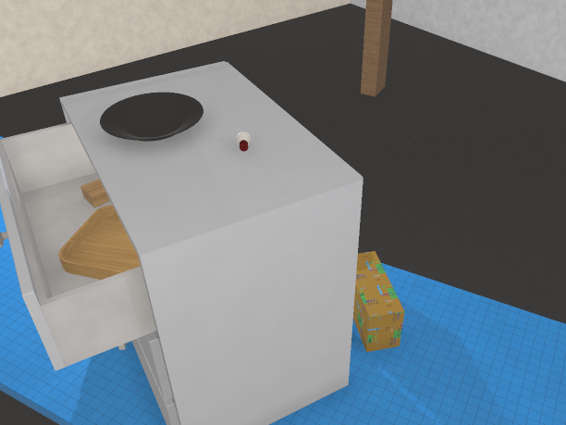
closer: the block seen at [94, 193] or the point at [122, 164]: The point at [122, 164]
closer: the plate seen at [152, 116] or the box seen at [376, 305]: The plate
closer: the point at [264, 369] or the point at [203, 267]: The point at [203, 267]
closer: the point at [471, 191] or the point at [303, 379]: The point at [303, 379]
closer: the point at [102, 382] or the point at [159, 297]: The point at [159, 297]
